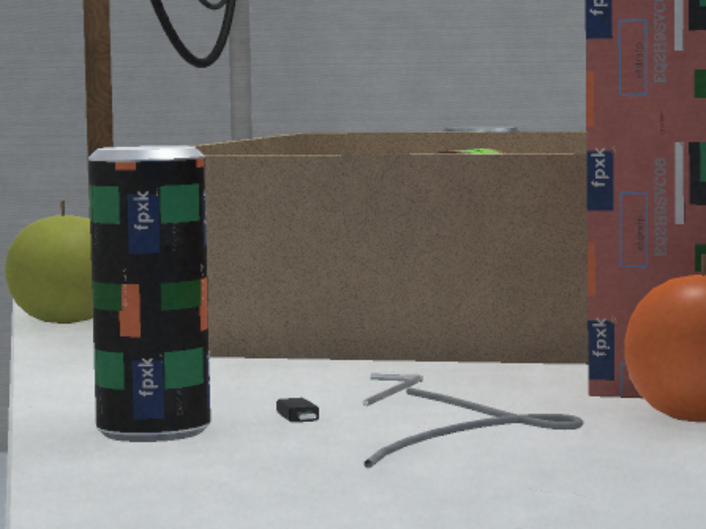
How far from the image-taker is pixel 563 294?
3.622 feet

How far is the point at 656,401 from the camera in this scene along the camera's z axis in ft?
2.965

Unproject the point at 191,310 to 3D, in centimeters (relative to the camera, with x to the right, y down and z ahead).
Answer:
(-7.4, 2.1, 90.1)

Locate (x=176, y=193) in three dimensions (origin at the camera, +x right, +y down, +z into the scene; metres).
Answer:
(-0.080, -0.032, 0.891)

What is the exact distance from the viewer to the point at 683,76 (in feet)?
3.155

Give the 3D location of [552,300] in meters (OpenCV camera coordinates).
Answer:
(0.114, 0.021, 1.106)

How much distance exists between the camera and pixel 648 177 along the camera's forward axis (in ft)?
3.193

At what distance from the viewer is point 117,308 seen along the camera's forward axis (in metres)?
0.894

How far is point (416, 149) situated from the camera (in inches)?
59.90

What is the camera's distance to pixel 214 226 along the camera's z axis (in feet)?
3.791

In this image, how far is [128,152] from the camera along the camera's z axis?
888mm

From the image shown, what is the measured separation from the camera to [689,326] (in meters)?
0.884
